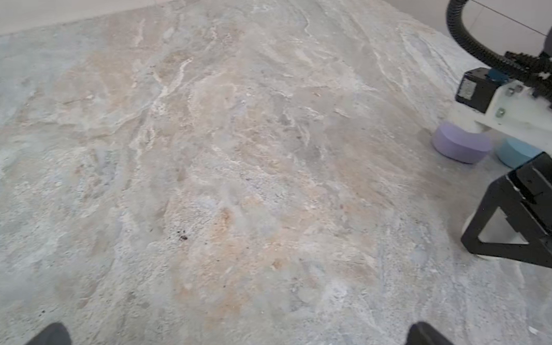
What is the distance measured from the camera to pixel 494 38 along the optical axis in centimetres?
66.6

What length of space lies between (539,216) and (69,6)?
2.013 ft

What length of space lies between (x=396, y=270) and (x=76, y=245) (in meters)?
0.278

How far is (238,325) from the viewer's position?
0.271m

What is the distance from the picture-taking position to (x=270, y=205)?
344 mm

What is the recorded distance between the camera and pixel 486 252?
333mm

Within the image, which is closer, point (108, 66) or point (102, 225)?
point (102, 225)

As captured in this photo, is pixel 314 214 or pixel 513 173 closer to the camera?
pixel 513 173

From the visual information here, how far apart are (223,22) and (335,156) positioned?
300 millimetres

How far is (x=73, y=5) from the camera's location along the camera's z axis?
19.32 inches

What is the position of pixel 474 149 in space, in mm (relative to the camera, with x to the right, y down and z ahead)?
(221, -26, 421)

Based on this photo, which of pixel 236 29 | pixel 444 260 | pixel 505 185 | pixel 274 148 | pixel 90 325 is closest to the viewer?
pixel 90 325

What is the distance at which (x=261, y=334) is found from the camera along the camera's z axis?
0.888 ft

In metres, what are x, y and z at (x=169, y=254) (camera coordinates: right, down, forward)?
(-0.092, 0.064, 0.292)

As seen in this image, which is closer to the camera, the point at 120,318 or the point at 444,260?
the point at 120,318

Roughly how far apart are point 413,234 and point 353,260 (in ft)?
0.238

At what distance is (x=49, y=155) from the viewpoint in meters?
0.326

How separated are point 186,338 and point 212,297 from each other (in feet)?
0.108

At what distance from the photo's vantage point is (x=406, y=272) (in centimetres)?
33.0

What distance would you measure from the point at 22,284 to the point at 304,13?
557mm

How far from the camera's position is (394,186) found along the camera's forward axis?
393mm

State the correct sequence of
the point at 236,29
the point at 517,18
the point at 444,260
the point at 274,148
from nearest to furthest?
the point at 444,260 < the point at 274,148 < the point at 236,29 < the point at 517,18

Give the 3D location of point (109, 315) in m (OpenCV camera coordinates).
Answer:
(-0.124, 0.098, 0.254)
